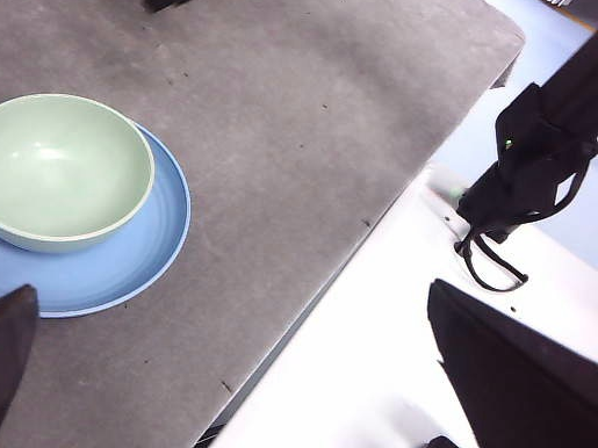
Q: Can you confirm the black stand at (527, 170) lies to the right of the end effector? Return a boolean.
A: True
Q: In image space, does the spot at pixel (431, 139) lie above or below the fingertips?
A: Above
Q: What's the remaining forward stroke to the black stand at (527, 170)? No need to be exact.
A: About 35 cm
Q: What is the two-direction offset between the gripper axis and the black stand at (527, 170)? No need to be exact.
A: Right 26 cm, down 10 cm
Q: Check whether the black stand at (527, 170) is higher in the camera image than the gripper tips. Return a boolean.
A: True
